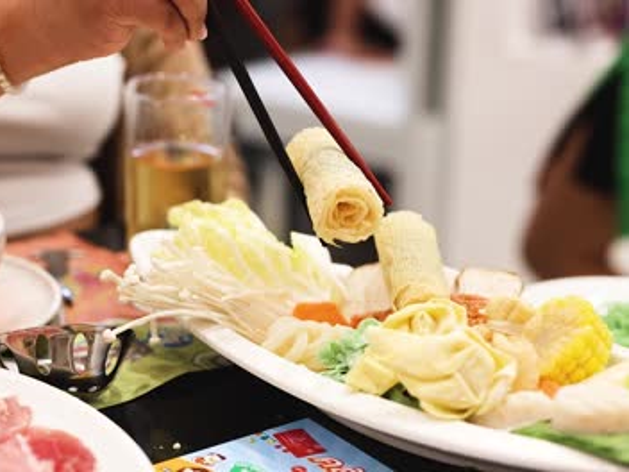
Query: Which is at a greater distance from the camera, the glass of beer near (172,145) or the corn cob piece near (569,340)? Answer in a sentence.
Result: Of the two, the glass of beer near (172,145) and the corn cob piece near (569,340), the farther is the glass of beer.
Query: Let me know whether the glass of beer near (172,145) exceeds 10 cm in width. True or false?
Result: false
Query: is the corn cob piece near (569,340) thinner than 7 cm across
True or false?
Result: true
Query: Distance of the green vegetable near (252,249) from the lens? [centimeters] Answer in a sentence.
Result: The camera sees the green vegetable near (252,249) at a depth of 106.8 cm.
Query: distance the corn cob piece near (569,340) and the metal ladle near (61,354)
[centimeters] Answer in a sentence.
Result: Measured in 3D, the distance from the corn cob piece near (569,340) to the metal ladle near (61,354) is 30.1 cm.
